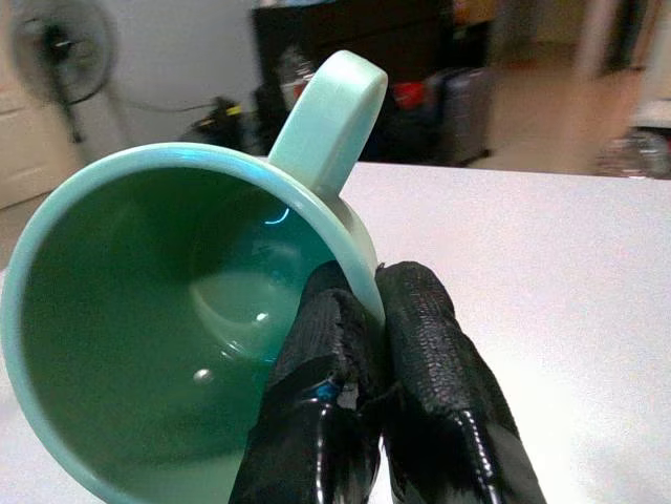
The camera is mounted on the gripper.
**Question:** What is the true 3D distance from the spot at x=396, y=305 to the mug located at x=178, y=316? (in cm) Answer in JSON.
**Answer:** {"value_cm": 9.2}

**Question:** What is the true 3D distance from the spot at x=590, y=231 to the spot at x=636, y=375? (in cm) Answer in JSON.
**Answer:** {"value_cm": 15.9}

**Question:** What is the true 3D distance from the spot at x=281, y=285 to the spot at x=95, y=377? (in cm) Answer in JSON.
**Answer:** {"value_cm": 5.9}

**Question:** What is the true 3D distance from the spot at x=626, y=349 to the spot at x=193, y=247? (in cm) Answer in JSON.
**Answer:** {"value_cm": 27.7}

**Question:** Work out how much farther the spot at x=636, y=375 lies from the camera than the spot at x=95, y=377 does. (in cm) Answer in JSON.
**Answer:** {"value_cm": 15.4}

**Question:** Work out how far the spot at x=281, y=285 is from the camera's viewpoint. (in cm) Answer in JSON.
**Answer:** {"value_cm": 14.2}

